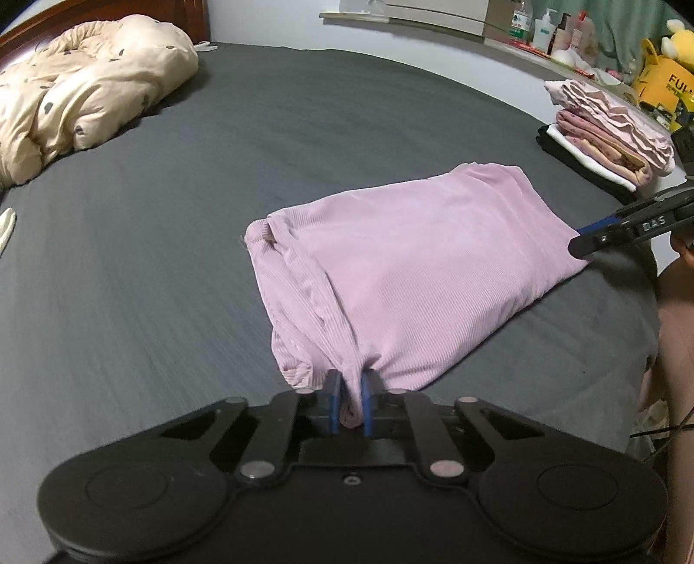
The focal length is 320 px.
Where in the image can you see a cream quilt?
(83,91)

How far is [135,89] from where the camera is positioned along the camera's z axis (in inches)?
14.96

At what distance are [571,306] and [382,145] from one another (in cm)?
28.4

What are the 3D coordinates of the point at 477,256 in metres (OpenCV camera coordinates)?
(0.083, -0.029, 0.203)

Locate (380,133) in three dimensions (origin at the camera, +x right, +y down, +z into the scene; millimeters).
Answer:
(36, -223, 394)

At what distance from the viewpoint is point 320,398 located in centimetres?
10.6

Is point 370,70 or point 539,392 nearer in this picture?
point 539,392

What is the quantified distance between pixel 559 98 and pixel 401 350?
48.9 centimetres

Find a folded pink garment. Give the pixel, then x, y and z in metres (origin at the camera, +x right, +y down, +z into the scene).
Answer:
[404, 265], at (0.031, -0.021, 0.194)

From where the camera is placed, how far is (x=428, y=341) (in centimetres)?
17.2

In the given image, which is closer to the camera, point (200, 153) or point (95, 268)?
point (95, 268)

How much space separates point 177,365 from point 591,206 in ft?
1.63

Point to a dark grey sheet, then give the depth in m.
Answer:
(174, 243), 0.239 m

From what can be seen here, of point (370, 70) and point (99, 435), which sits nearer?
point (99, 435)

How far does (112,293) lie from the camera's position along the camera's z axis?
0.20 metres

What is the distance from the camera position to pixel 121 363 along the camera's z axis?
6.59 inches

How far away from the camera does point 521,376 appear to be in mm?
185

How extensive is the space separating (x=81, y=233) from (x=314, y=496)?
0.35m

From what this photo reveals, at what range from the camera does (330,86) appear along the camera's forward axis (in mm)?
531

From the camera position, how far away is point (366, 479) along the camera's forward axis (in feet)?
0.19
